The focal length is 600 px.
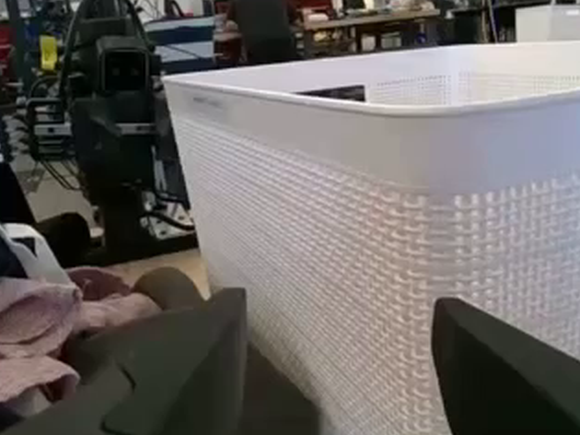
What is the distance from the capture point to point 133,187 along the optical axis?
0.701 metres

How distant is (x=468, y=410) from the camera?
9.1 cm

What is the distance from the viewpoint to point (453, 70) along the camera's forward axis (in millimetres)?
561

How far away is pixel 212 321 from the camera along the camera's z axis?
0.092m

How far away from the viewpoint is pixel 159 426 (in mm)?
61

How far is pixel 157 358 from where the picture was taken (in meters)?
0.077

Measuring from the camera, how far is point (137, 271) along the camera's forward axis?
68.5 cm

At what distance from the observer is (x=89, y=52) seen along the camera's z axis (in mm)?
573
